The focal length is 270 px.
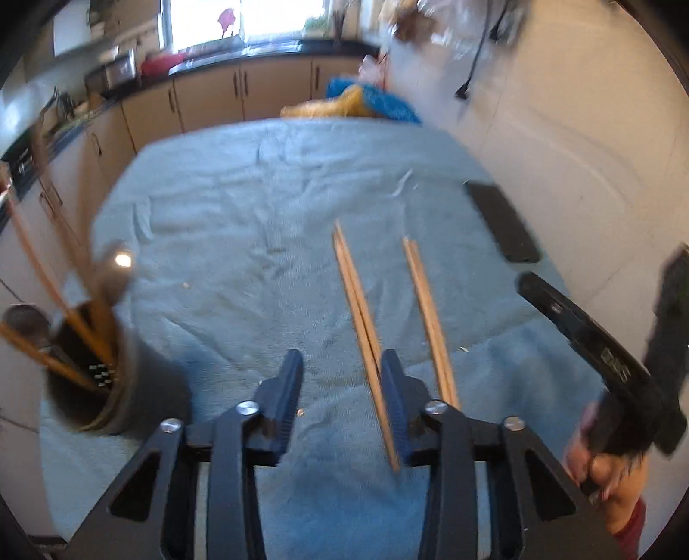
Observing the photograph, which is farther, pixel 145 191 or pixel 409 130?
pixel 409 130

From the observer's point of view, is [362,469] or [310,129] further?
[310,129]

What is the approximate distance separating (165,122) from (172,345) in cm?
152.3

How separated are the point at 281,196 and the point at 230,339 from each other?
194 millimetres

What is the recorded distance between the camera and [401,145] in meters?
0.431

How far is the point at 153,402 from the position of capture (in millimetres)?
127

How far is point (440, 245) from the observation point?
0.296 metres

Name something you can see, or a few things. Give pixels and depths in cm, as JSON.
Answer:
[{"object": "spoon", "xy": [114, 269], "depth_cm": 10.8}, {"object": "worktop", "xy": [241, 207], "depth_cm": 30.1}]

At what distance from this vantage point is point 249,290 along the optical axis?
0.239m

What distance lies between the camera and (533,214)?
42.8 centimetres

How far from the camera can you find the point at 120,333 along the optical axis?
106 mm

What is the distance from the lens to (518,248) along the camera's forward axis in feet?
0.995

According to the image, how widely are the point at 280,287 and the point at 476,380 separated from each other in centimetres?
20.3

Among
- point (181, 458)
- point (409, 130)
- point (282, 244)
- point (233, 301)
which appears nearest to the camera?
point (181, 458)

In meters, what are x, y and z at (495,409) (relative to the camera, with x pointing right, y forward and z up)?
(0.139, 0.192, -0.109)

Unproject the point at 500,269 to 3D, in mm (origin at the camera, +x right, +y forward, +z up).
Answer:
(197, 287, 23)

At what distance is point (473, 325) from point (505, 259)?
126 millimetres

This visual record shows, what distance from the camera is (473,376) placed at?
0.211m
